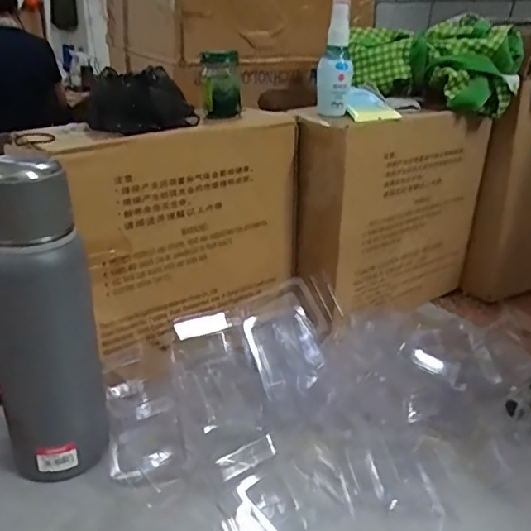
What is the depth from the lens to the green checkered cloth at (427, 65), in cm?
70.1
